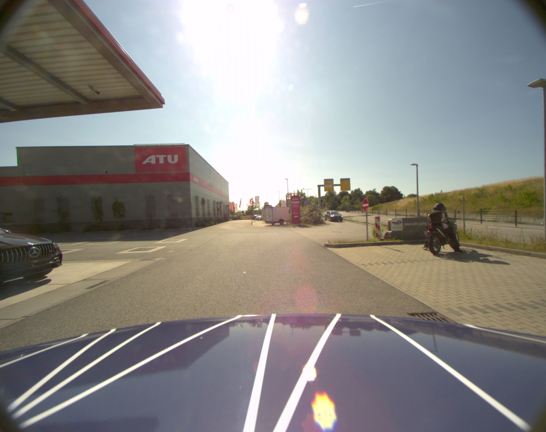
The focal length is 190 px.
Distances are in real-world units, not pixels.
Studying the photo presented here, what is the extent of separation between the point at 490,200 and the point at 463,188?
21.2 metres

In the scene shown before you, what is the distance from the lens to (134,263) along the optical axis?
714cm

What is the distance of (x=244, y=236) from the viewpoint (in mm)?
14577

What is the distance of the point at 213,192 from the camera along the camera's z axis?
31019mm

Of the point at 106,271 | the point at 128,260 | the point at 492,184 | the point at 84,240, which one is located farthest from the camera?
the point at 492,184

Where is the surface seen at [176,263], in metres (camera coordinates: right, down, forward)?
(-3.54, 1.63, 6.96)

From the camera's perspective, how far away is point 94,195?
67.6ft

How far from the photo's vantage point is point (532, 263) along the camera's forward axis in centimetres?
530

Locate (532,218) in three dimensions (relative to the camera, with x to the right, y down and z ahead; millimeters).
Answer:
(23880, 74, 17703)

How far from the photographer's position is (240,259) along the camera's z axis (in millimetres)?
7175

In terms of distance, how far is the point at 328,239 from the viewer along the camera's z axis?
463 inches

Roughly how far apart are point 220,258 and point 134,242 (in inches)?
352

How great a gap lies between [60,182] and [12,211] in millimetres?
5750

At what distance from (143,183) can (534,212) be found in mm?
42250

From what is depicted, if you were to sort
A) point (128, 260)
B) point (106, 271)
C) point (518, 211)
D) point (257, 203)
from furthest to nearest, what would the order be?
point (257, 203)
point (518, 211)
point (128, 260)
point (106, 271)

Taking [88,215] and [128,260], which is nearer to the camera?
[128,260]

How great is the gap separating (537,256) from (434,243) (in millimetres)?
2535

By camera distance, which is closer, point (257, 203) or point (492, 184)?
point (492, 184)

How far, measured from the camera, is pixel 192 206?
21525 mm

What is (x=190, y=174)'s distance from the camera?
21392 mm

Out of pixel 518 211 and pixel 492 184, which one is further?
pixel 492 184

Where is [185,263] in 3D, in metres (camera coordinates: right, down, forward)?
(-3.16, 1.62, 6.83)

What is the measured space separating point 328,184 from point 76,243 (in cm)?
4366
